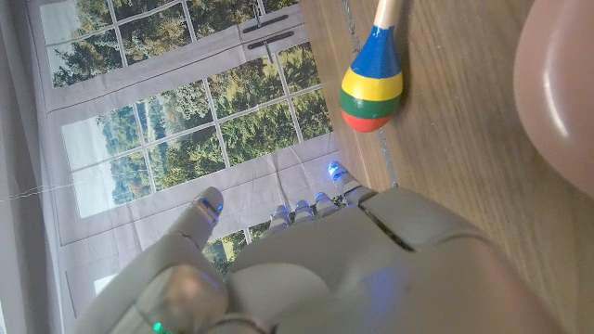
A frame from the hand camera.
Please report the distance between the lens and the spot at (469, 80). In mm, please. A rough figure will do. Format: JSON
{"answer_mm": 128}
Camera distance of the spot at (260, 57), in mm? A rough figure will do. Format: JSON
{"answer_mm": 542}
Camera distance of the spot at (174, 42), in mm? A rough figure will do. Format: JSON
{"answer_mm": 555}
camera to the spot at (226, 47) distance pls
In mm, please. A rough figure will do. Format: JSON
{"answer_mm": 545}
